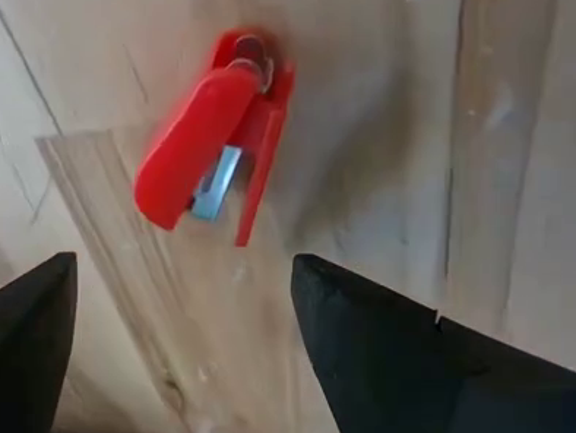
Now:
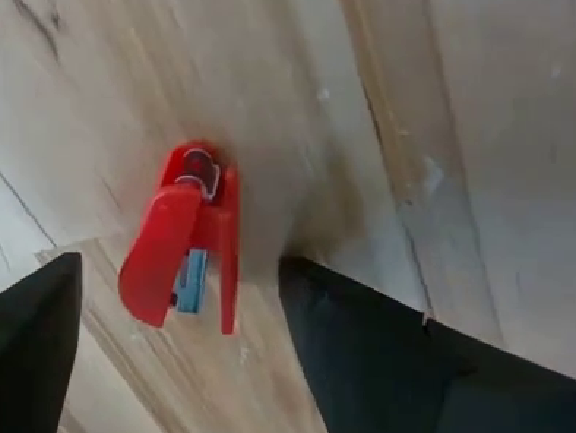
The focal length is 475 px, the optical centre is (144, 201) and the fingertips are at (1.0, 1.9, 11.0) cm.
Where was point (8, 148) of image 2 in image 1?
[28, 11]
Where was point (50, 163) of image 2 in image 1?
[76, 36]
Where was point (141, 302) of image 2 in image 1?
[155, 200]
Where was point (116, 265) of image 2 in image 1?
[125, 161]
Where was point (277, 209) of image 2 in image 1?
[323, 117]
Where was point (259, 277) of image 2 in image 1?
[278, 197]
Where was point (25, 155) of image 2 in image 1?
[48, 23]
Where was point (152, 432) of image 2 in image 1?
[124, 342]
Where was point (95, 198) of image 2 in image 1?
[119, 81]
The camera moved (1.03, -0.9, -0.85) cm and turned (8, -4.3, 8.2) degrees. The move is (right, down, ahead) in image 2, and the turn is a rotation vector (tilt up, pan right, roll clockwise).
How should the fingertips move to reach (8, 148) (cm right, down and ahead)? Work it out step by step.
Match in image 1: (28, 11)
Lens distortion: small
Corrected for the turn = (28, 11) rotated by (-8, 4.3, -8.2) degrees = (49, 101)
Parallax in y = 101 − 148 = -47 px
Pixels from centre = 101 − 201 = -100 px
Depth = (focal length × move down − pixels from centre × move ahead) ÷ parallax = (475 × (-0.9) − (-100) × (-0.85)) ÷ (-47) = (-427.5 − 85) ÷ (-47) = -512.5 ÷ (-47) = 10.9 cm
Right of the camera = (x − centre x) × depth ÷ focal length = (8 − 144) × 10.9 ÷ 475 = -3.1 cm
Down from the camera = (y − centre y) × depth ÷ focal length = (148 − 201) × 10.9 ÷ 475 = -1.2 cm
From the fingertips = (right, down, depth) − fingertips = (-3.1, -1.2, 10.9) − (1.0, 1.9, 11.0) = (-4.1, -3.1, -0.1) cm
Between the fingers? no
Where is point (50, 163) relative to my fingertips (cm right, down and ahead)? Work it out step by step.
Match in image 1: (76, 36)
Lens distortion: small
Corrected for the turn = (76, 36) rotated by (-8, 4.3, -8.2) degrees = (97, 117)
Parallax in x = 97 − 50 = 47 px
Pixels from centre = 97 − 144 = -47 px
Depth = (focal length × move right − pixels from centre × move ahead) ÷ parallax = (475 × 1.03 − (-47) × (-0.85)) ÷ 47 = (489.25 − 39.95) ÷ 47 = 449.3 ÷ 47 = 9.6 cm
Right of the camera = (x − centre x) × depth ÷ focal length = (50 − 144) × 9.6 ÷ 475 = -1.9 cm
Down from the camera = (y − centre y) × depth ÷ focal length = (163 − 201) × 9.6 ÷ 475 = -0.8 cm
From the fingertips = (right, down, depth) − fingertips = (-1.9, -0.8, 9.6) − (1.0, 1.9, 11.0) = (-2.9, -2.7, -1.4) cm
Between the fingers? no
